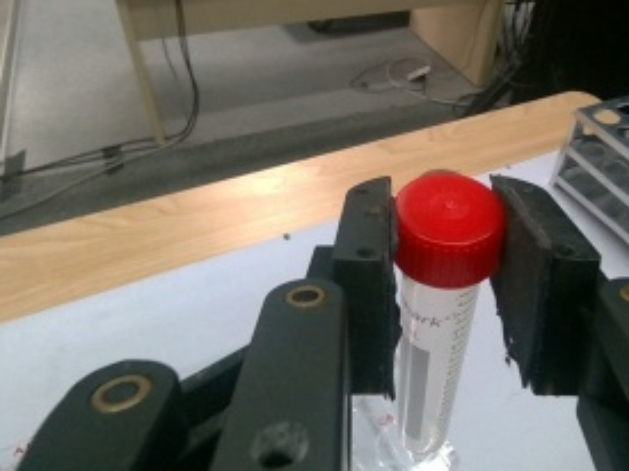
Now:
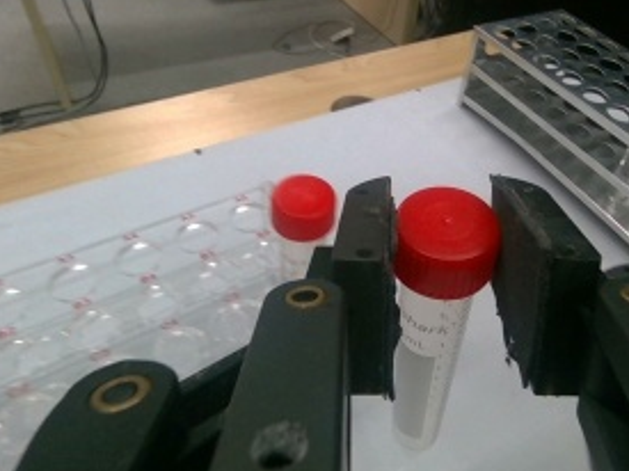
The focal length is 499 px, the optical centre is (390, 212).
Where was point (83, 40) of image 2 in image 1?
[178, 78]
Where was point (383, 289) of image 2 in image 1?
on the gripper
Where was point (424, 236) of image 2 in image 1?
on the gripper
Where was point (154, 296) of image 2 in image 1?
hidden
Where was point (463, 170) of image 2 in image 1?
hidden
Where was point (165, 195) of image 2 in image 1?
[254, 285]
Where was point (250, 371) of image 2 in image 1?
on the gripper
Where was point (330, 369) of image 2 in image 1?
on the gripper
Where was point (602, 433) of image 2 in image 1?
on the gripper
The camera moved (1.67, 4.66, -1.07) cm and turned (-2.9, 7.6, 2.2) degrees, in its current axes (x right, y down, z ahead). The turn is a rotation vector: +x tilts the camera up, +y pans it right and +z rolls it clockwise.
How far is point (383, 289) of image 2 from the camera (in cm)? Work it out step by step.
In image 1: it moves with the camera, so can't triangulate
Depth by eye ≈ 7.9 cm
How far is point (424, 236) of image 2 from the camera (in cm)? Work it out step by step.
In image 1: it moves with the camera, so can't triangulate
Depth by eye ≈ 9.8 cm
